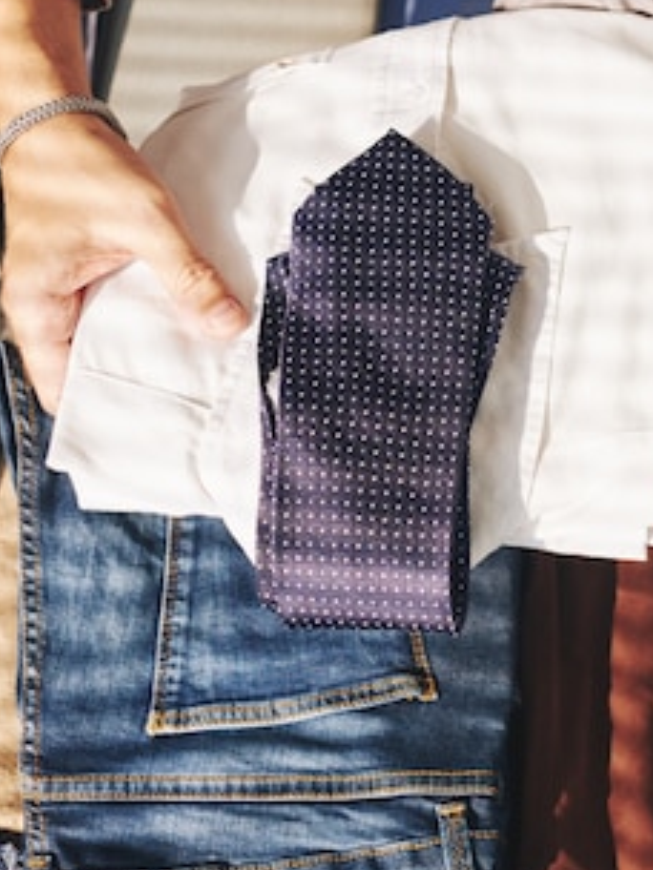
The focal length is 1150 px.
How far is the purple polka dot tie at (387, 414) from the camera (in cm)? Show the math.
Endpoints: (403, 134), (321, 628)
True size ≈ 25.3 cm
Size in the image = sqrt((403 - 321)^2 + (628 - 134)^2) = 501 px
Depth = focal length * true size / size in the image = 1150 * 25.3 / 501 = 58.1 cm
